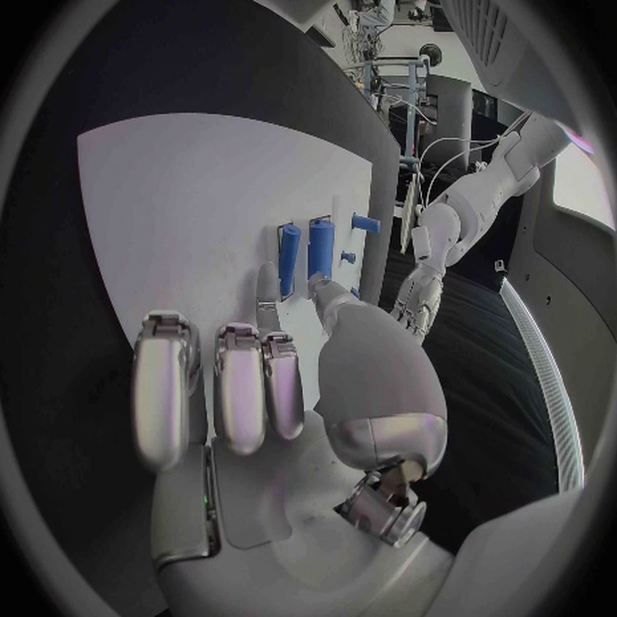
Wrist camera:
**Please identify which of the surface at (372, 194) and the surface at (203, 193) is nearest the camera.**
That would be the surface at (203, 193).

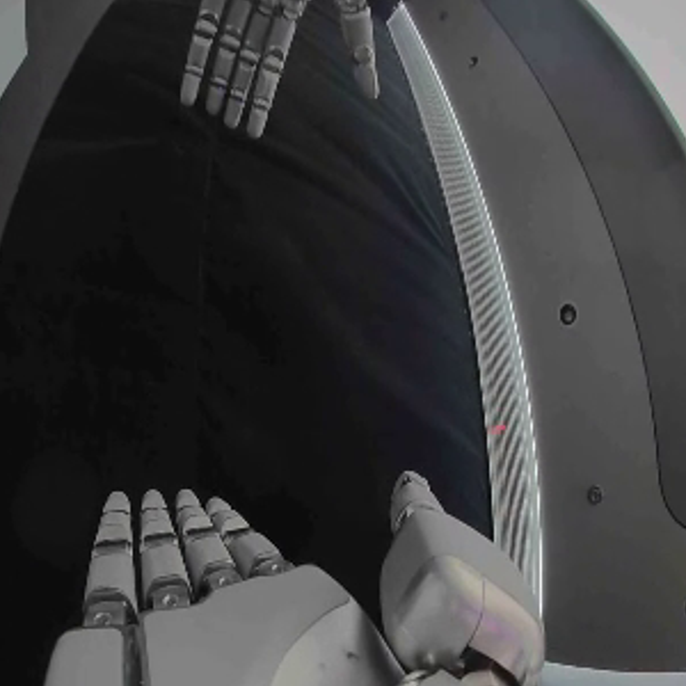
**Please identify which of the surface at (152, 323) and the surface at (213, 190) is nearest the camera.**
That would be the surface at (152, 323).

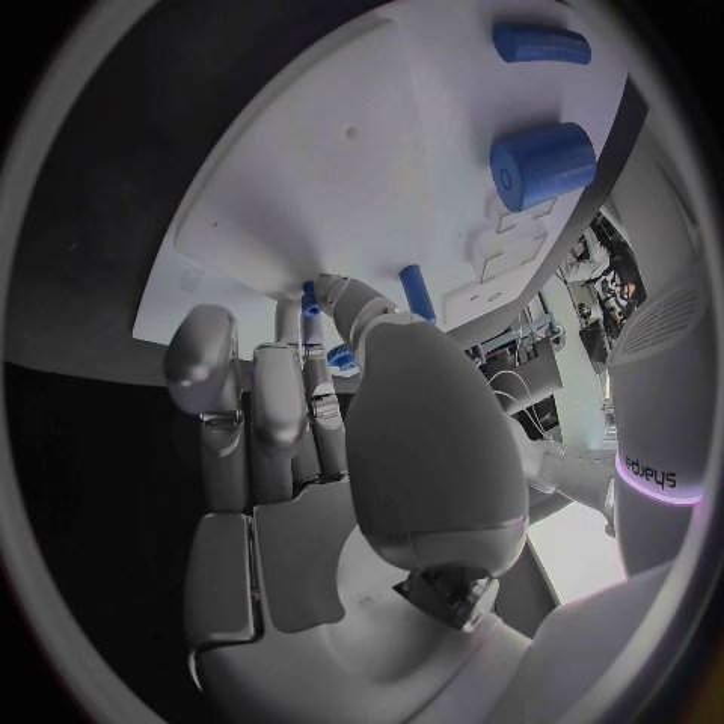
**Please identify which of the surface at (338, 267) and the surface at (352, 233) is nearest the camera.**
That would be the surface at (352, 233).

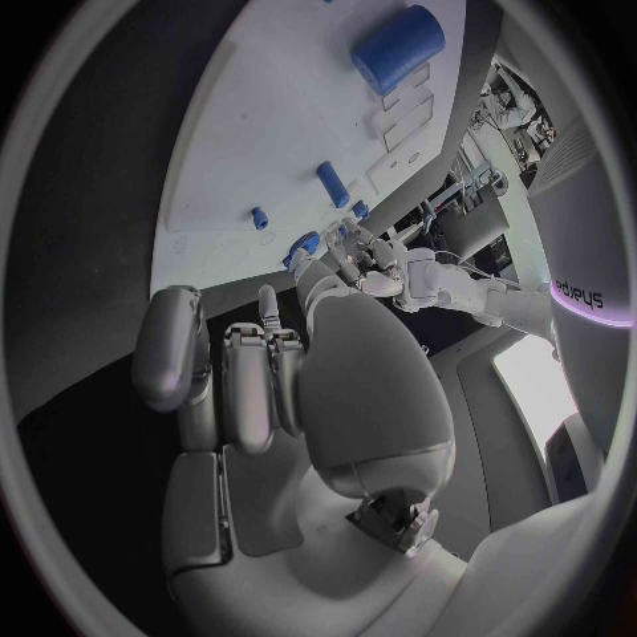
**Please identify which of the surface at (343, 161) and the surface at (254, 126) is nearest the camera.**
That would be the surface at (254, 126).

